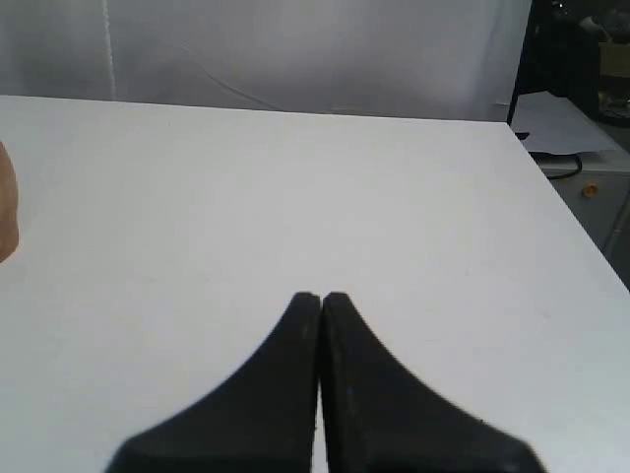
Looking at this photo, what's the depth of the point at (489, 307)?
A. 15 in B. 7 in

A.

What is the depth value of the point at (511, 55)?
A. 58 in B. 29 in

B.

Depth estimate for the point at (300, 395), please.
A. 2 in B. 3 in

B.

